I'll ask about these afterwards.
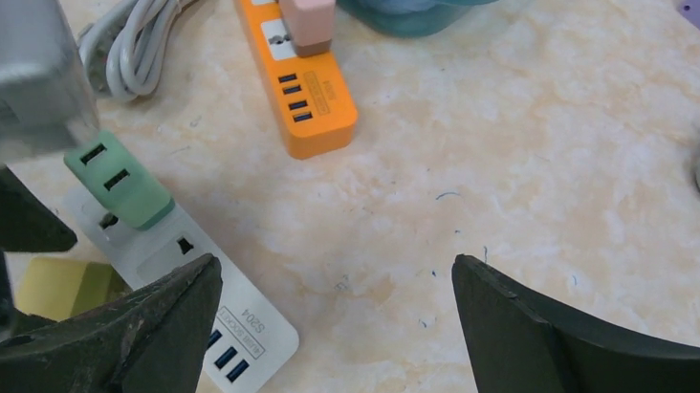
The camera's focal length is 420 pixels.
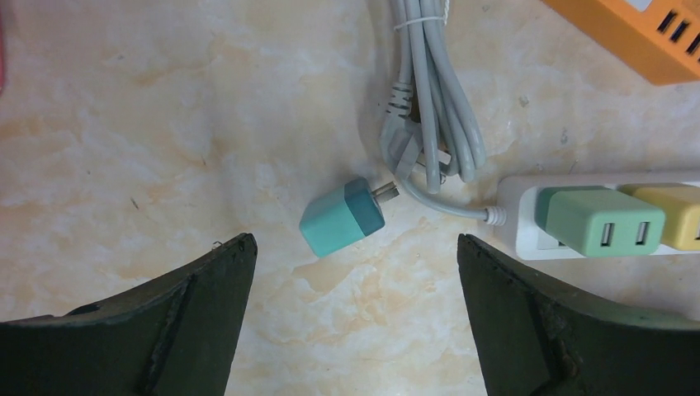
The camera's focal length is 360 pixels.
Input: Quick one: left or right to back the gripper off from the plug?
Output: left
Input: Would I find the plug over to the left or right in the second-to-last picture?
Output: left
